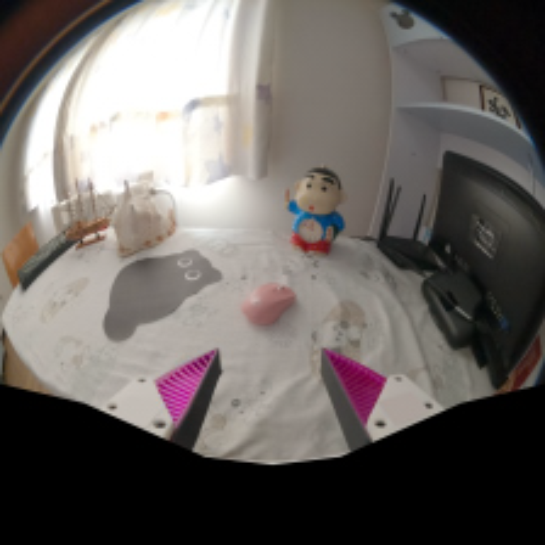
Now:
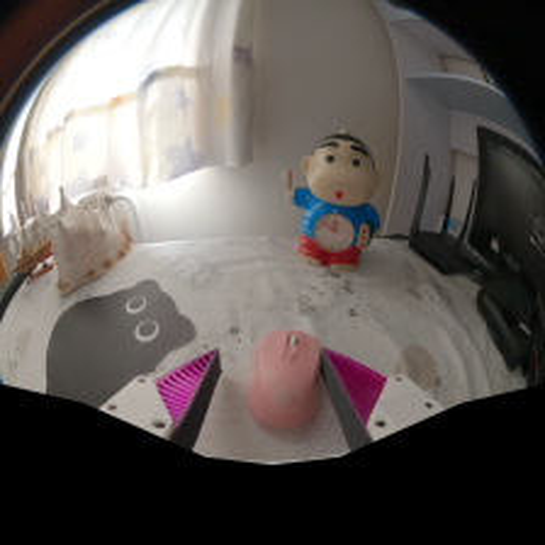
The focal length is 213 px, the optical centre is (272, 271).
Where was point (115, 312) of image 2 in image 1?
[169, 266]
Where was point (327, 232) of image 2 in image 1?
[307, 230]
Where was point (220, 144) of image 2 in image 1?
[244, 161]
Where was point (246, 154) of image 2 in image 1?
[263, 171]
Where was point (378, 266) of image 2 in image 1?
[343, 255]
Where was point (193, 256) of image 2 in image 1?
[221, 238]
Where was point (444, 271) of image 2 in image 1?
[399, 265]
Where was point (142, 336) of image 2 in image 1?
[190, 277]
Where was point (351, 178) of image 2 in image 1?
[320, 198]
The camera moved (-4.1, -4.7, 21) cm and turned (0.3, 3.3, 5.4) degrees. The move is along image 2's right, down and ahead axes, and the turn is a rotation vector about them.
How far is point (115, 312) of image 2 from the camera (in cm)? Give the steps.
In image 1: (169, 266)
Lens distortion: too large to triangulate
Depth by eye ~ 24.2 cm
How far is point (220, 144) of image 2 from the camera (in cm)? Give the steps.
In image 1: (244, 161)
Lens distortion: too large to triangulate
Depth by eye ~ 49.1 cm
